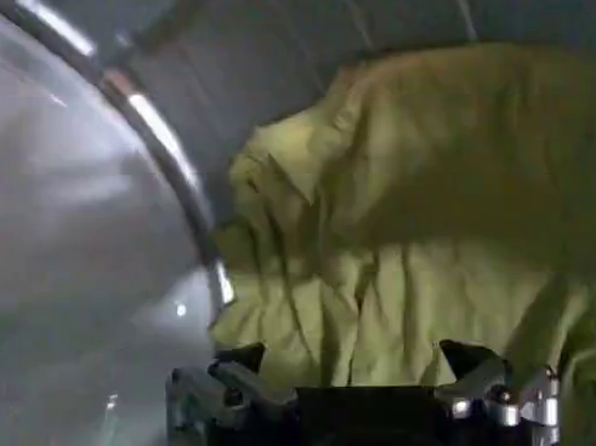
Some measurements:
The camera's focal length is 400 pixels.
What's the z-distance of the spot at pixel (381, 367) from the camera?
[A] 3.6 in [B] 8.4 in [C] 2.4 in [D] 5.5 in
[B]
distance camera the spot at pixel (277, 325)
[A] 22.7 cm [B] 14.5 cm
[A]
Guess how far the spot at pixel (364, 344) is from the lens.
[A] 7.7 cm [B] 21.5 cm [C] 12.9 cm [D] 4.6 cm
[B]
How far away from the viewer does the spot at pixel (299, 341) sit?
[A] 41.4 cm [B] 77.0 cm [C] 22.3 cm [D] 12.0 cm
[C]
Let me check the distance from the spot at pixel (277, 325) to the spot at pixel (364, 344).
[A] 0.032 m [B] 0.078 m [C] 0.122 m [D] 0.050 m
[D]
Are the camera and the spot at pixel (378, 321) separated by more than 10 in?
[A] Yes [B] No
[B]
